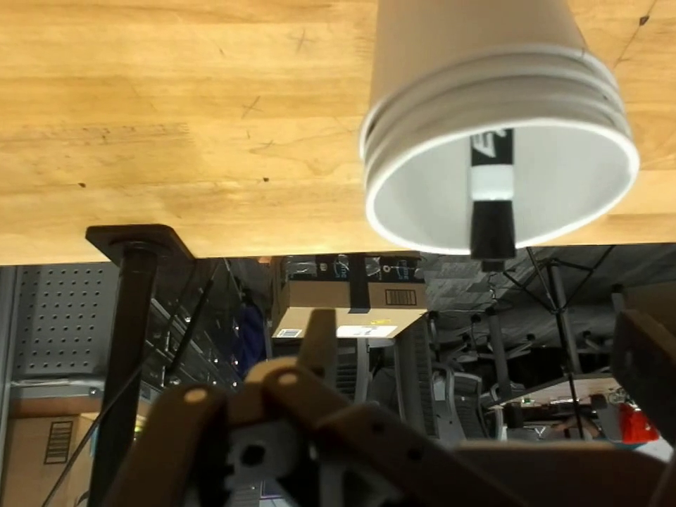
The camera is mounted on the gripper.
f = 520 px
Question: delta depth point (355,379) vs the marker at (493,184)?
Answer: 80.2 inches farther.

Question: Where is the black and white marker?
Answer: Inside the white cup

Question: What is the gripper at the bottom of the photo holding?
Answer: The gripper doesn't appear to be holding anything.

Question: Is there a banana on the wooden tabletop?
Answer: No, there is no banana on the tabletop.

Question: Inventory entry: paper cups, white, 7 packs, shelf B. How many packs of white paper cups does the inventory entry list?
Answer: The entry lists 7 packs of white paper cups.

